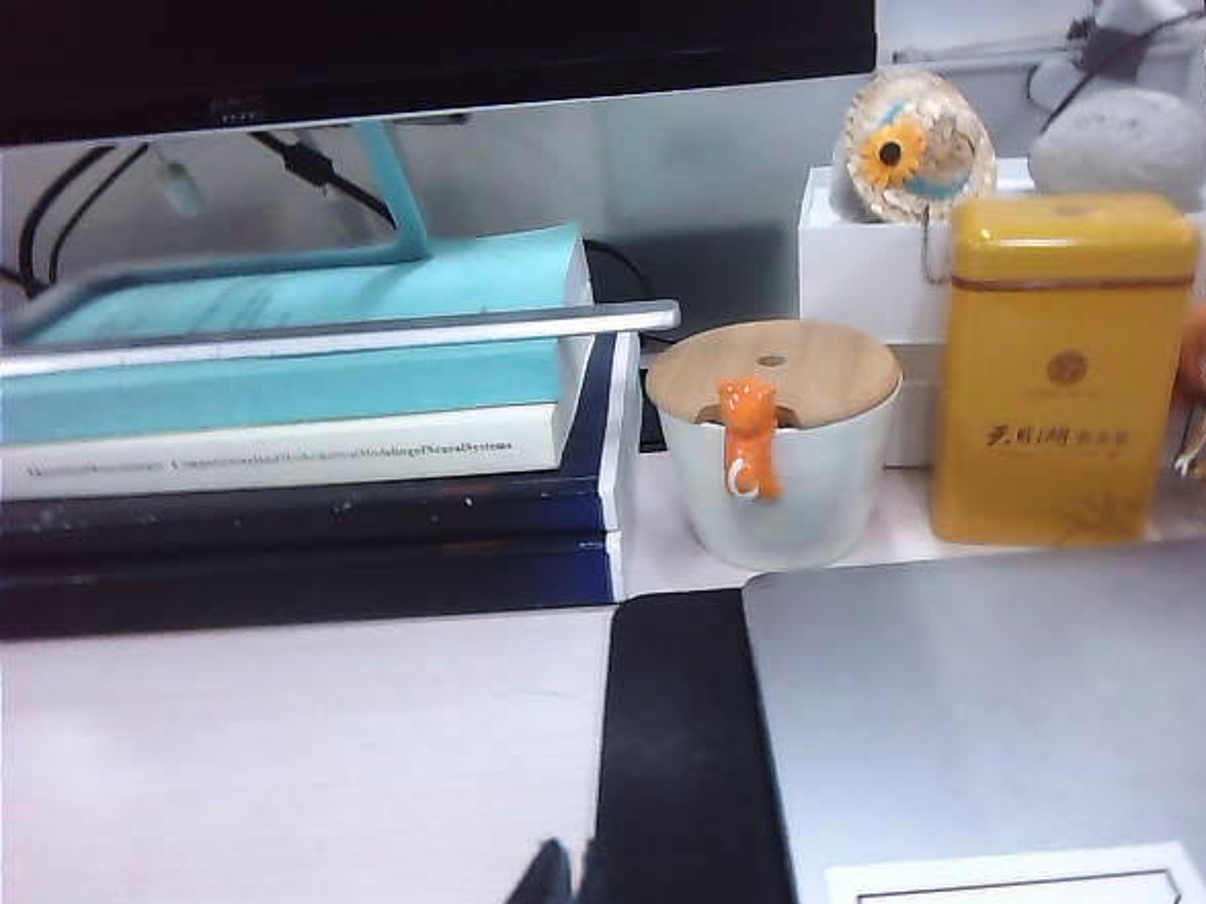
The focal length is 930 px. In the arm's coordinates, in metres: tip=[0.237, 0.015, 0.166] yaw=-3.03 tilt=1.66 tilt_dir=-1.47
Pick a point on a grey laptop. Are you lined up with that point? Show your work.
Grey laptop: at (1026, 720)
Going straight down, the gripper lands: below the image
Gap right in the image ≈ 0.103 m
Gap up in the image ≈ 0.155 m
Image right, in the arm's axes = (cos(yaw), sin(yaw)) = (cos(-3.03), sin(-3.03)) = (-0.994, -0.111)
Image up, in the arm's axes = (-sin(yaw), cos(yaw)) = (0.111, -0.994)
Move = gap right · image right + gap up · image up = 0.103 · (-0.994, -0.111) + 0.155 · (0.111, -0.994) = (-0.085, -0.166) m
Goal = tip + move = (0.237, 0.015) + (-0.085, -0.166) = (0.152, -0.151) m
Distance to move = √((-0.085)² + (-0.166)²) = 0.186 m
Lined up (within 0.02 m)? 0.186 ≥ 0.02, so no
